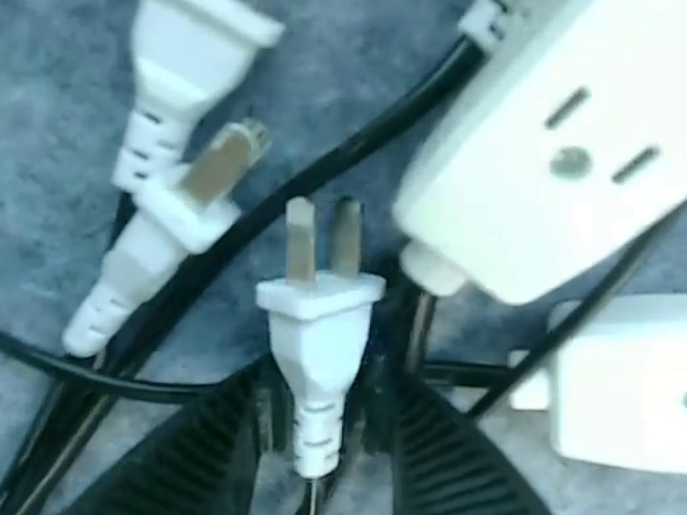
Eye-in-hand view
(1) checking depth order, pixel 444,383 or pixel 249,46 nearer the camera?
(1) pixel 249,46
(2) pixel 444,383
Solution: 1
(2) checking depth order, pixel 266,462 or pixel 474,7 nearer the camera?
(1) pixel 474,7
(2) pixel 266,462
Solution: 1
(3) Q: distance between pixel 246,165 and pixel 249,46?
Solution: 16 millimetres
(4) distance camera pixel 238,66
(1) 139 millimetres
(2) 81 millimetres
Solution: 2
